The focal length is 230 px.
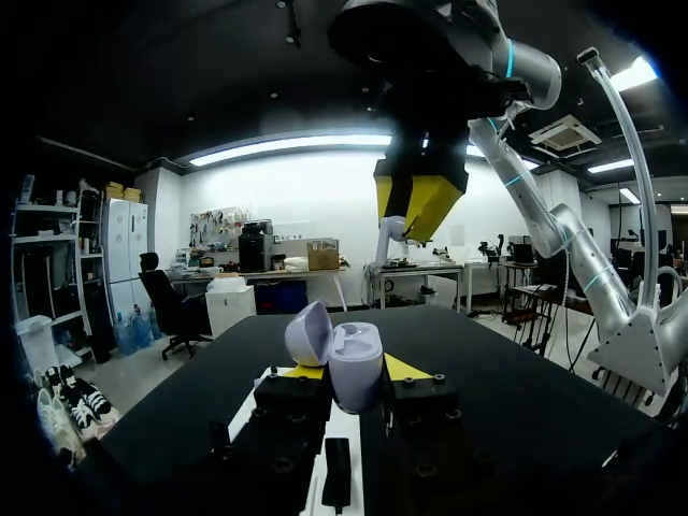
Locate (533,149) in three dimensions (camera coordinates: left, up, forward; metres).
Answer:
(-3.034, 2.112, 2.659)

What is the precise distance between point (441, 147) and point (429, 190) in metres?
0.027

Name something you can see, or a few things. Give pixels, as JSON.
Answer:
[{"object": "earbud case", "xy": [341, 359]}]

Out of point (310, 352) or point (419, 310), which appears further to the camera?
point (419, 310)

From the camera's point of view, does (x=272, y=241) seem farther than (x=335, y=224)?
No

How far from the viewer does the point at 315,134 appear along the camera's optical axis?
8.208ft

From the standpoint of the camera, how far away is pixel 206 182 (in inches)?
114.73

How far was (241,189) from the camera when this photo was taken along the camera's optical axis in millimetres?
2967

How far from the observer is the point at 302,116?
8.292ft

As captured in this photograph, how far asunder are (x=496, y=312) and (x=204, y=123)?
5.227 m

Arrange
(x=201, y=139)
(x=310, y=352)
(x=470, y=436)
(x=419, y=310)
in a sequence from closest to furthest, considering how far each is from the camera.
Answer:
(x=310, y=352), (x=470, y=436), (x=419, y=310), (x=201, y=139)

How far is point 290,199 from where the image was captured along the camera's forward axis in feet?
9.926

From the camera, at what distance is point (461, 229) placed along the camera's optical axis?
2810 millimetres

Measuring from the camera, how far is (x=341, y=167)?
3048 millimetres

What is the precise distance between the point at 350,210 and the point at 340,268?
3.155 feet

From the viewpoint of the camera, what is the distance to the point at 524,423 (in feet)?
0.563

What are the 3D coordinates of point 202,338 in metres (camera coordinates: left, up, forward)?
(1.760, -0.753, 2.019)

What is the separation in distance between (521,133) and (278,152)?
408.5 centimetres
